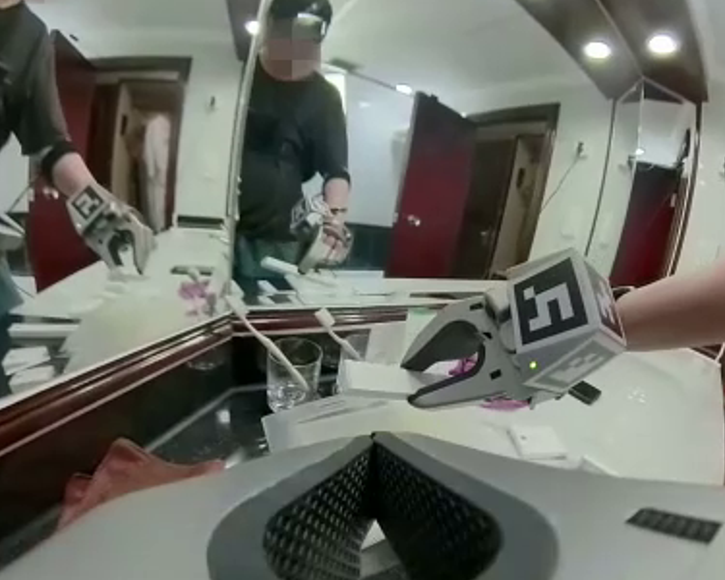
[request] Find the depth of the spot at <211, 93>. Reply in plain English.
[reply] Depth: 158.6 centimetres.
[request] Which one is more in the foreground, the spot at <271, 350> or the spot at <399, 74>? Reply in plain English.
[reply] The spot at <271, 350> is in front.
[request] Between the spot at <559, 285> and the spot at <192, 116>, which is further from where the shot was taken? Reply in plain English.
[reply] The more distant is the spot at <192, 116>.
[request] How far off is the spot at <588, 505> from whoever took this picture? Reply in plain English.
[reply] Somewhere near 4.6 centimetres.
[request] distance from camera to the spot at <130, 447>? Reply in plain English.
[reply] The camera is 24.8 centimetres from the spot at <130, 447>.
